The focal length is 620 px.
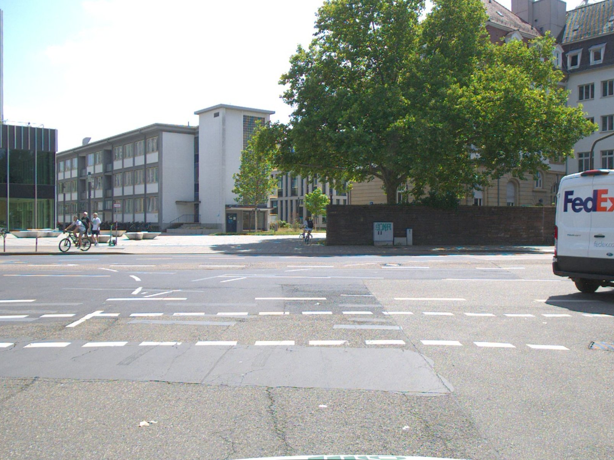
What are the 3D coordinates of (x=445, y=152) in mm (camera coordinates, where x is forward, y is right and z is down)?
(32055, 7207, -3860)

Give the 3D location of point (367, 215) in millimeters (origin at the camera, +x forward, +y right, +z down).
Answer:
(37252, 3626, -833)

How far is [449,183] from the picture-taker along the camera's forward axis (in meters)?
41.1

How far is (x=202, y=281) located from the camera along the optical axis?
15664mm

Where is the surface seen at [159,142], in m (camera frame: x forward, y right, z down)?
(68.80, -16.27, -9.17)

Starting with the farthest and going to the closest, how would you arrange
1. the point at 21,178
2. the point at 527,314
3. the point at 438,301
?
the point at 21,178 > the point at 438,301 > the point at 527,314

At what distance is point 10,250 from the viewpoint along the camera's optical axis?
33191 millimetres

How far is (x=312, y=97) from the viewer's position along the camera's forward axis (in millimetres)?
36362

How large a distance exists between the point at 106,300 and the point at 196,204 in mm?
59494

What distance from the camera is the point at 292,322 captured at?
9.31 m

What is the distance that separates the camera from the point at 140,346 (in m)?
7.64

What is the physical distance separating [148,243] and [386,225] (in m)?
15.0

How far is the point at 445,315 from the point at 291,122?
101 ft

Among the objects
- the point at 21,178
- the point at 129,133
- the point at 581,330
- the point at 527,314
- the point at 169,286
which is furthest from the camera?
the point at 129,133

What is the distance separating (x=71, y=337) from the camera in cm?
827

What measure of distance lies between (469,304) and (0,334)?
779cm

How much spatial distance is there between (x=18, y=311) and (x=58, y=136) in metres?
57.8

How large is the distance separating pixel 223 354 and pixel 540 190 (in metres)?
55.7

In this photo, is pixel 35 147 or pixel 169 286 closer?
pixel 169 286

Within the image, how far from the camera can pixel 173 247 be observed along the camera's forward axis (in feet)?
117

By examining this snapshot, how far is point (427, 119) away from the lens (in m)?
32.0

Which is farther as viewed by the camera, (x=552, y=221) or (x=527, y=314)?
(x=552, y=221)

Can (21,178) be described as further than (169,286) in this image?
Yes
